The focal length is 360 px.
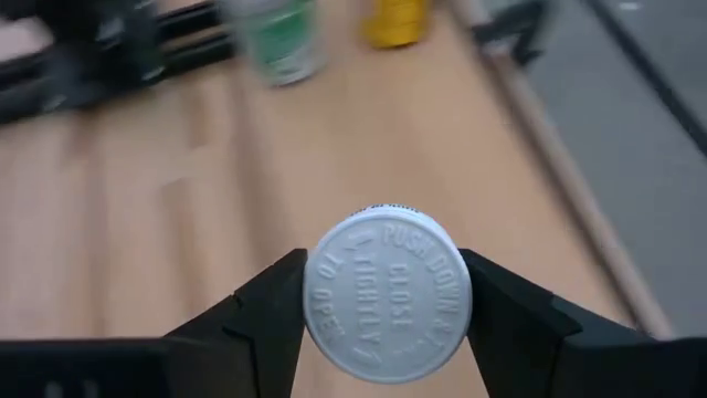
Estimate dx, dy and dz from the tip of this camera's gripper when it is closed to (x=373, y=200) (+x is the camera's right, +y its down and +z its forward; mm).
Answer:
(8, -18, 171)

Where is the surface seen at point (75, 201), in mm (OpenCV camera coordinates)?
(-275, 2, 358)

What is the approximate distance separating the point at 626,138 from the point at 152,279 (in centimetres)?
149.8

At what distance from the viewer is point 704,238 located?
43.38 inches

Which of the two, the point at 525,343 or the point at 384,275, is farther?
the point at 384,275

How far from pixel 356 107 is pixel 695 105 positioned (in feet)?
5.135

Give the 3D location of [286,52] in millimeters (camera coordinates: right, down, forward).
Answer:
(-50, -117, 285)

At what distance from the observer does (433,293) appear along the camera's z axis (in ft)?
0.295

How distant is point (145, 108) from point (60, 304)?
0.210 meters

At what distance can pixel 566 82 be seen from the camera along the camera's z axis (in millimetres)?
1354

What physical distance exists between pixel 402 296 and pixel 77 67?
440 mm

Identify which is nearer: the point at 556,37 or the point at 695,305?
the point at 695,305

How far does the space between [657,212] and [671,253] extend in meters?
0.133

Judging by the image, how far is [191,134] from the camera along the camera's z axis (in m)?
0.374

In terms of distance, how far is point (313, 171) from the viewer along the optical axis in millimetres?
294

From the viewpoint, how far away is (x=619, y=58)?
1.367 metres

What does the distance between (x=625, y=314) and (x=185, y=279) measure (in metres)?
0.340

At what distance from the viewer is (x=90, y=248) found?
338mm

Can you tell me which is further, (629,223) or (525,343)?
(629,223)

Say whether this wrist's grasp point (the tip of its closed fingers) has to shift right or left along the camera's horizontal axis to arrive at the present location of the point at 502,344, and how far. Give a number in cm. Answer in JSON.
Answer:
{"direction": "right", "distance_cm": 2.3}

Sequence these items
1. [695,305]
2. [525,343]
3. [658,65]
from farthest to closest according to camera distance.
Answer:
[658,65]
[695,305]
[525,343]

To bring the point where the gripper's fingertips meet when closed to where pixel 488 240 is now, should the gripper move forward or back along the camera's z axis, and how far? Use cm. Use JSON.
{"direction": "forward", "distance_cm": 15.0}

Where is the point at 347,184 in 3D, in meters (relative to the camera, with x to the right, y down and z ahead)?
(-0.002, -0.013, 0.288)

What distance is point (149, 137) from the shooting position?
14.87 inches

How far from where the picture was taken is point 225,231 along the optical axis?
0.331 meters

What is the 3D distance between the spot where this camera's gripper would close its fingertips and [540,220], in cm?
19.7

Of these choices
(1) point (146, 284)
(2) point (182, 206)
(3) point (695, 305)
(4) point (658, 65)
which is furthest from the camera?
(4) point (658, 65)
